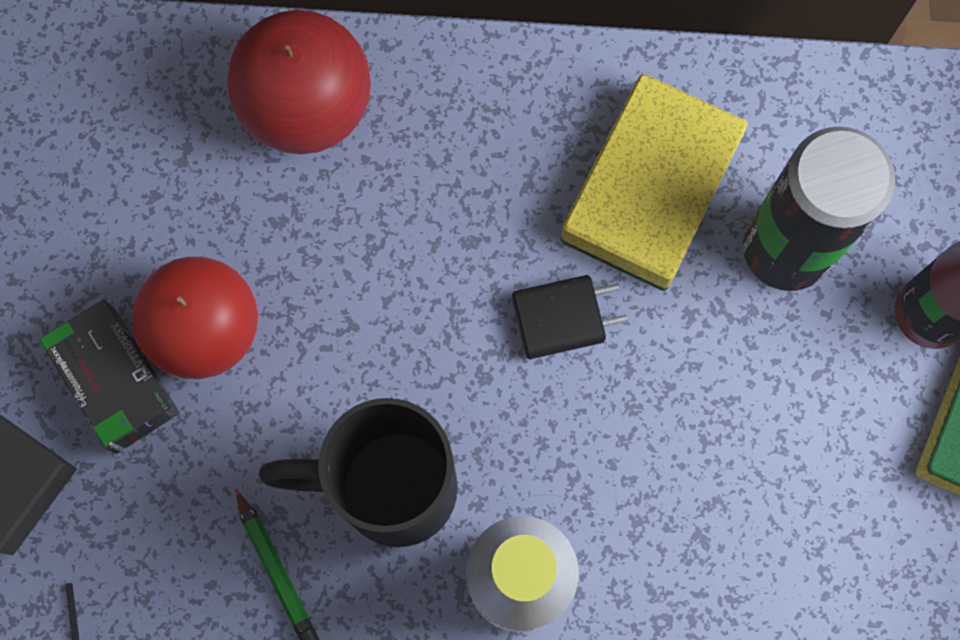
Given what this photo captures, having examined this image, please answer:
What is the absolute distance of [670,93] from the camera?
0.80m

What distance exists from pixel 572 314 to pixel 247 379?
0.19 meters

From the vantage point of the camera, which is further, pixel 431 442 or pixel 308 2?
pixel 308 2

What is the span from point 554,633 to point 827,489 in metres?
0.17

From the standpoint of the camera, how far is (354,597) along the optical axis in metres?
0.77

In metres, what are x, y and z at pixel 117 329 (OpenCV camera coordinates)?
(-0.204, 0.005, 0.775)

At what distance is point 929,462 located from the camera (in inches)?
29.83

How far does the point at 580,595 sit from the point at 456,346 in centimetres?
15.8

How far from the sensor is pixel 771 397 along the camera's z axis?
2.595 feet

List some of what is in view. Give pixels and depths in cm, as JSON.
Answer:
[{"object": "can", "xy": [818, 207], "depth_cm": 67.7}, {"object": "plug", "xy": [561, 316], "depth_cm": 78.8}]

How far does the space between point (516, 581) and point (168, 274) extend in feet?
0.87

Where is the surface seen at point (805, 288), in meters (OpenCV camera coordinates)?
(0.189, -0.018, 0.800)

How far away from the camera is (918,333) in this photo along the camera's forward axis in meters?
0.78

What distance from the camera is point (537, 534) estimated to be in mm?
660

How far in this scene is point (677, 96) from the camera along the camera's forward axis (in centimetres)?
80.2

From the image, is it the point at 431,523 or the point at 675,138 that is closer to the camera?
the point at 431,523

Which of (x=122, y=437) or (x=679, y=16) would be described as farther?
(x=679, y=16)

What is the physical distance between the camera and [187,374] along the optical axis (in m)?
0.76
